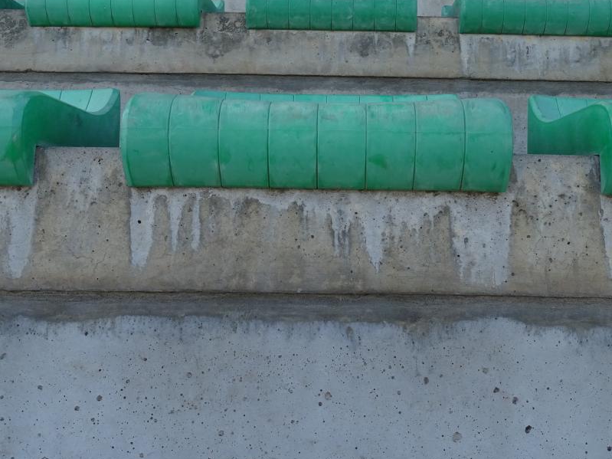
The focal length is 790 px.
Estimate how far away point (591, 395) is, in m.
0.84
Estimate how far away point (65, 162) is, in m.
0.87
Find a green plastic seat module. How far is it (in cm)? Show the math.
Pixel: (316, 143)
Edge pixels: (120, 140), (509, 146)
Apparent span = sqrt((509 - 120)**2 + (146 - 140)**2) = 389 px
Real span ~ 42.0 cm
Distance from the camera = focal length * real span / apparent span = 790 * 42.0 / 389 = 85.3 cm
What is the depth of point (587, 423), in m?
0.84
